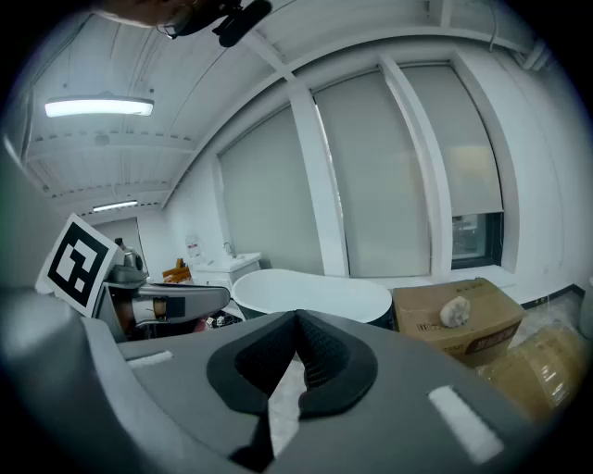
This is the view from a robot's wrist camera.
Report the point-to-point distance between pixel <209, 155> and pixel <231, 195>.
(a) 2.79 meters
(b) 0.52 meters
(c) 0.90 meters
(d) 1.59 meters
=> (c) 0.90 meters
What's the depth to the bathtub at pixel <315, 295>?
(a) 0.68 meters
(b) 3.12 meters
(c) 1.45 meters
(d) 6.68 meters
=> (c) 1.45 meters
Which is closer to the camera if you compare pixel <248, 239> and pixel <402, 233>?
(a) pixel <402, 233>
(b) pixel <248, 239>
=> (a) pixel <402, 233>
Compare the depth of pixel <209, 155> and pixel <326, 162>. Which is farther?
(a) pixel <209, 155>
(b) pixel <326, 162>
=> (a) pixel <209, 155>
Who is nearer to the camera, pixel <364, 181> or pixel <231, 195>?
(a) pixel <364, 181>
(b) pixel <231, 195>
=> (a) pixel <364, 181>
